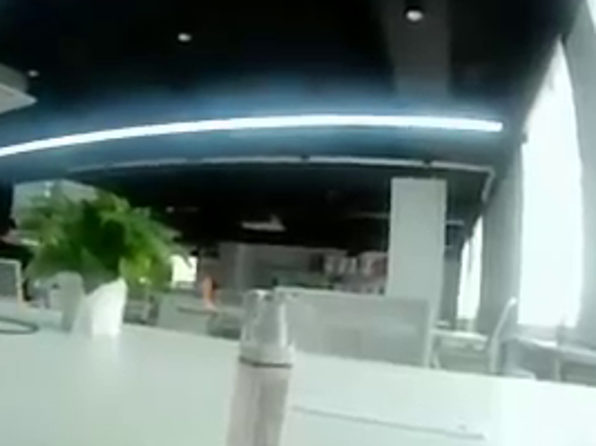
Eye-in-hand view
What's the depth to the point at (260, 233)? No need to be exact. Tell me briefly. 5.4 m, roughly.
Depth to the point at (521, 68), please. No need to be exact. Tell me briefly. 3.3 m.
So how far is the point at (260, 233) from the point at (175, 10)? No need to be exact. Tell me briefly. Looks like 3.0 m.
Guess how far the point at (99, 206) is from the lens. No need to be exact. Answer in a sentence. It's 0.9 m away.
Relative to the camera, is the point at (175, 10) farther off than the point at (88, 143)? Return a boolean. false
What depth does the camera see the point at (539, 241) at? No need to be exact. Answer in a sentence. That's 3.3 m.
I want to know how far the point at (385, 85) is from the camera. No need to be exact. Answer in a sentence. The depth is 3.7 m.
